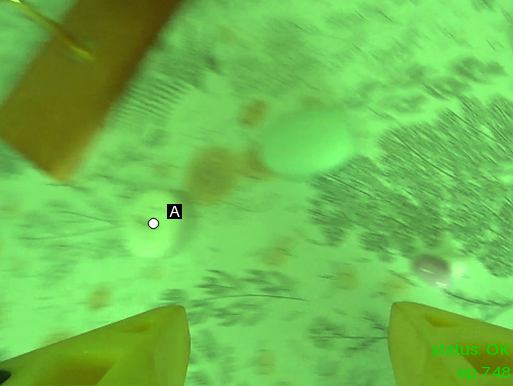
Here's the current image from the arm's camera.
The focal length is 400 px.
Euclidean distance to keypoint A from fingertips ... 199mm
